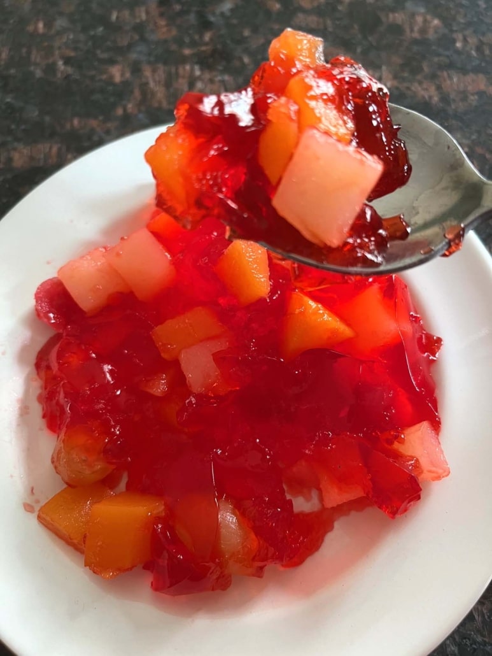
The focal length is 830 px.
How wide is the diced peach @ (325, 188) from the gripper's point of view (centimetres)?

Around 1.4 centimetres across.

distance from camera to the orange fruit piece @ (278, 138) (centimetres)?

Looks like 14.2 centimetres.

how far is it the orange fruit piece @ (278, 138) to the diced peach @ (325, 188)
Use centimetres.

My estimate is 1.2 centimetres.

